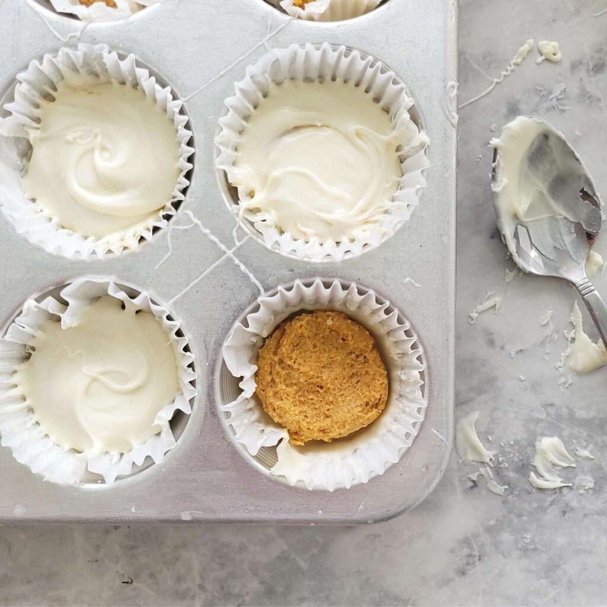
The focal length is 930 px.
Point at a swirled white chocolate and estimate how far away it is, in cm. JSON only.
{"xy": [318, 160], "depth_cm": 30.6}
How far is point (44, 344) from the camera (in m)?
0.309
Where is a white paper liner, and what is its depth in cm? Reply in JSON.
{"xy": [322, 70], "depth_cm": 30.3}
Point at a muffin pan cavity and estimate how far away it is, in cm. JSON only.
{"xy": [344, 142], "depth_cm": 30.7}
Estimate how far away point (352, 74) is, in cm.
30.2
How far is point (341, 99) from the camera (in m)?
0.307
